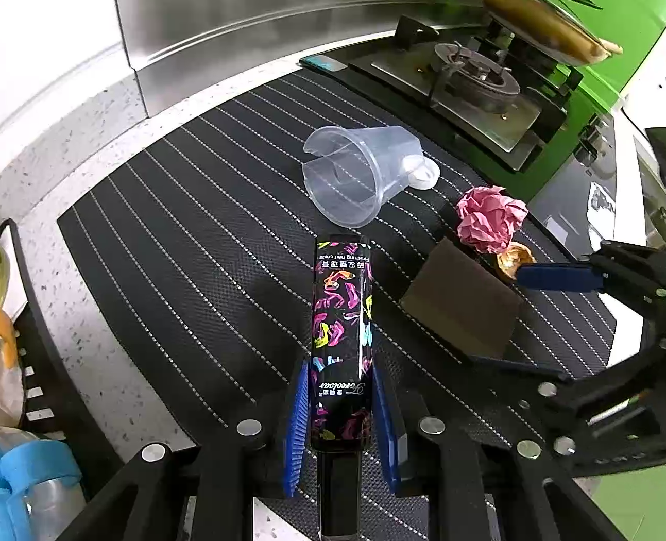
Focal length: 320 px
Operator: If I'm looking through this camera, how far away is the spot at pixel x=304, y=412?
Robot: 10 centimetres.
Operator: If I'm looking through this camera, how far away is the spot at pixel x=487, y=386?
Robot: 18 centimetres.
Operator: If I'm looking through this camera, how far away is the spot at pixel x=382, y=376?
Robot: 10 centimetres.
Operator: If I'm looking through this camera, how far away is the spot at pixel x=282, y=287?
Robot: 19 centimetres.
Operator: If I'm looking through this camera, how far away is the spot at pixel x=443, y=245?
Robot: 19 centimetres.
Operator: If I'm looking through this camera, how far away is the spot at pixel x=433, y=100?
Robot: 28 centimetres.
